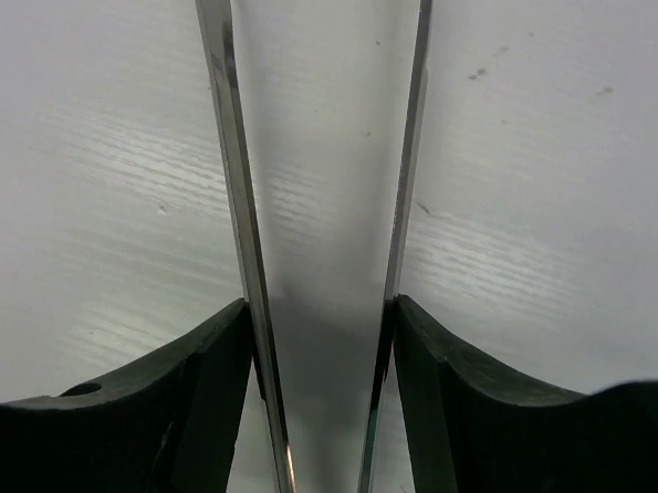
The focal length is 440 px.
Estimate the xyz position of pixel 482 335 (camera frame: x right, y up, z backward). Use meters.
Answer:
(0.056, -0.033, -0.158)

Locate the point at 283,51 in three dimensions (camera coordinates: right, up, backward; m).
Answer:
(-0.016, 0.069, -0.155)

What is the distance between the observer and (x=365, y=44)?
15.4cm

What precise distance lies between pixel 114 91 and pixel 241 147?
0.05m

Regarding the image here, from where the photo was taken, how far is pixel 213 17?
155 millimetres

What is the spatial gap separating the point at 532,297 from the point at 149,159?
0.484 ft

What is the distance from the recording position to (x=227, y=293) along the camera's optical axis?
0.526 ft

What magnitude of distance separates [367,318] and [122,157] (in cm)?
10.7

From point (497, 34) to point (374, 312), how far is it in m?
0.11

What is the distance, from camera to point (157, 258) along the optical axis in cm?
16.1

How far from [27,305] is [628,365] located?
22.4 cm

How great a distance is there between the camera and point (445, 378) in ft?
0.26

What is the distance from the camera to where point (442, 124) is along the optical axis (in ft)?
0.51

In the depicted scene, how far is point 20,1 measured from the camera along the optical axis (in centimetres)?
15.8

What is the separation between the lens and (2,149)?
0.527ft

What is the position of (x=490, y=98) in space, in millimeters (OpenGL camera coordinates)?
(57, 52, -154)

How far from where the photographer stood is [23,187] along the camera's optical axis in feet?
0.53

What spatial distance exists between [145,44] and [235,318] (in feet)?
0.35
